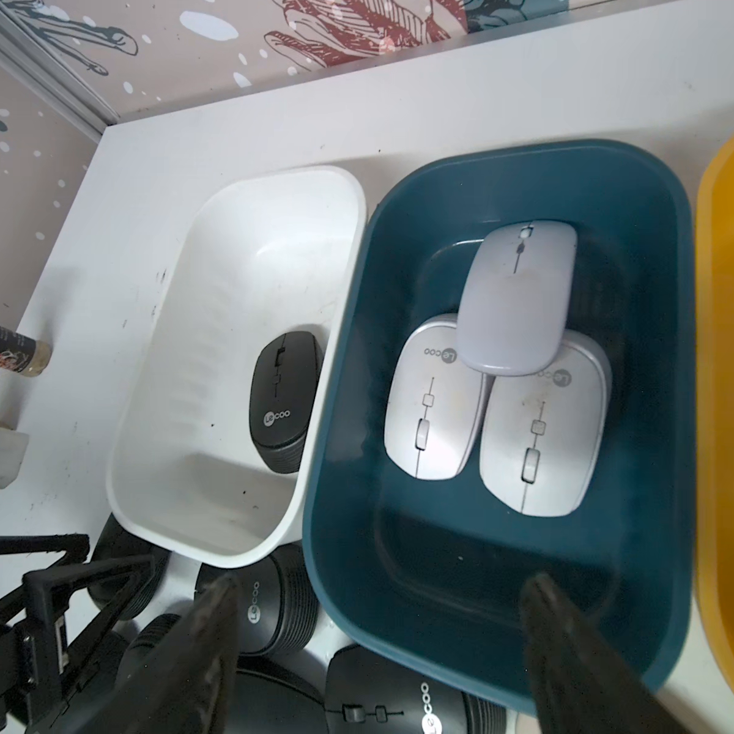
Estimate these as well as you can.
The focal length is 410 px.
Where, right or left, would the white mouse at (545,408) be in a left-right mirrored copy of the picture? left
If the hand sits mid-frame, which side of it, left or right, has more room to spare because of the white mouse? left
